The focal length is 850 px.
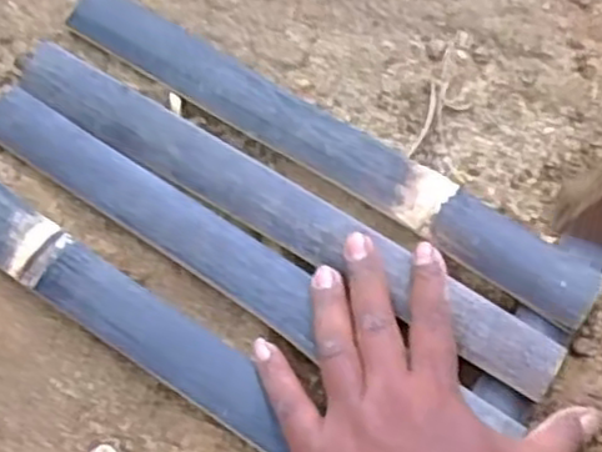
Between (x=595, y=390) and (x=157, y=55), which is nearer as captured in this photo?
(x=595, y=390)

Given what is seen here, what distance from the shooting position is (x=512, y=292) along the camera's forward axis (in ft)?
1.504

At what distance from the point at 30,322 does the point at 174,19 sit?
202 millimetres

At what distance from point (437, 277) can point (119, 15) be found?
248 millimetres

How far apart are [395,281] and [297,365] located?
0.227 ft

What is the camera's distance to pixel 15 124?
0.504 m

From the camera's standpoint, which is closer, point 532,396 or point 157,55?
point 532,396

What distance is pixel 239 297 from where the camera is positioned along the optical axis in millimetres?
462

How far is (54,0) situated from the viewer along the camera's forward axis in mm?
538

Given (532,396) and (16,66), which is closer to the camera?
(532,396)

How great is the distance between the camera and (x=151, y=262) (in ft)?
1.569

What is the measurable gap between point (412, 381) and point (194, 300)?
5.19 inches

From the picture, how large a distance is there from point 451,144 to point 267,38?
129 mm

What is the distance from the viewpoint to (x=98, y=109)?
0.501 meters

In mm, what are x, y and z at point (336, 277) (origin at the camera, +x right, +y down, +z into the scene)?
(19, 28, 453)

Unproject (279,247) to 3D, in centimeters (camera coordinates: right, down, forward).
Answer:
(-1.2, 1.2, 47.3)

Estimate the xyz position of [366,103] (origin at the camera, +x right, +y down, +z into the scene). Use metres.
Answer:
(0.039, -0.074, 0.511)

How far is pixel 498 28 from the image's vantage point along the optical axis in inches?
20.50

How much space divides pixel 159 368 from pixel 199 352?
0.022m

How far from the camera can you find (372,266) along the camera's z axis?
0.450 metres

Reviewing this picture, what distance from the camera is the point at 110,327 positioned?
1.495 feet
